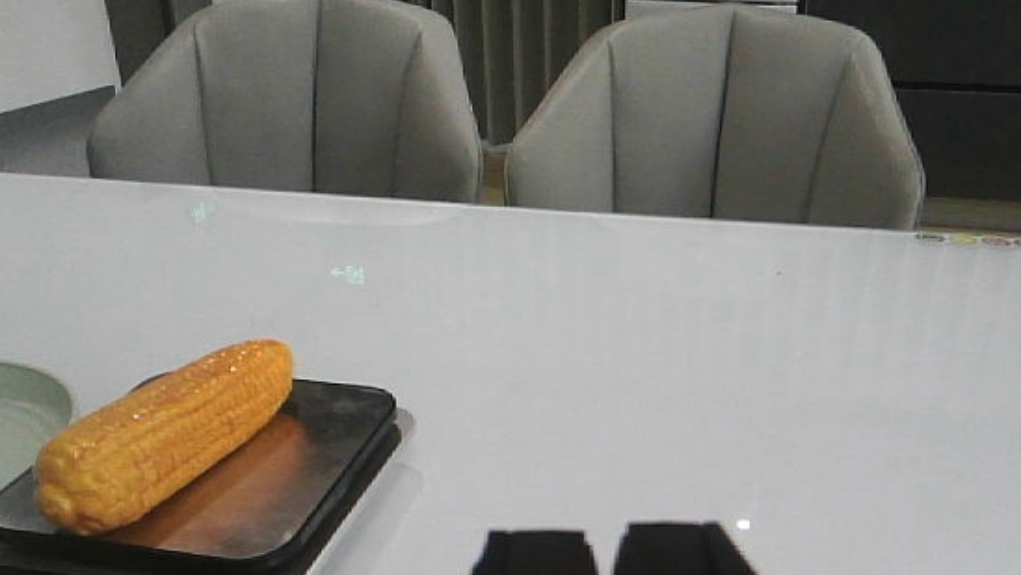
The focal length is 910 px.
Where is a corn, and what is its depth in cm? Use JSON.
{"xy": [125, 458], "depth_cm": 35.3}
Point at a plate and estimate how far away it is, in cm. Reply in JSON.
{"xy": [34, 404], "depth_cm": 50.6}
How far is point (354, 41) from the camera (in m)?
1.18
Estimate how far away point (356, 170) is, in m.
1.21
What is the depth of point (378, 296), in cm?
68.8
